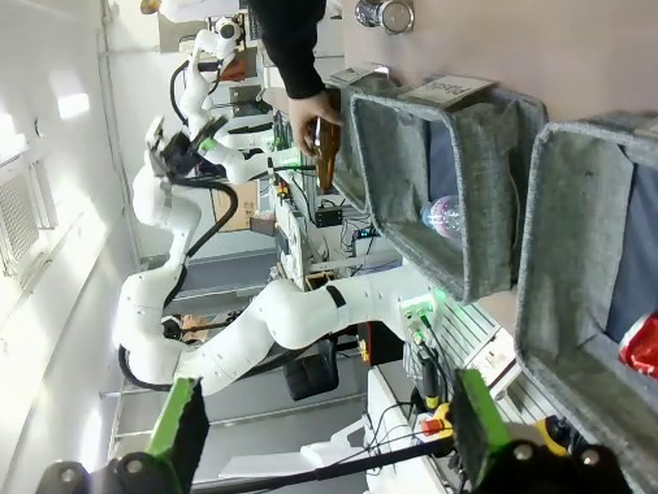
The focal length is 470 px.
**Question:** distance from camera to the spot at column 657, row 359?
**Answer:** 0.278 metres or so.

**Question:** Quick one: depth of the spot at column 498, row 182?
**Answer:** It's about 0.438 metres away.

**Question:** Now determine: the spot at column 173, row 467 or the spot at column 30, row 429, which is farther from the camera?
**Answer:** The spot at column 30, row 429.

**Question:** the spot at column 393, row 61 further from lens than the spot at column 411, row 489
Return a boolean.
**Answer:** false

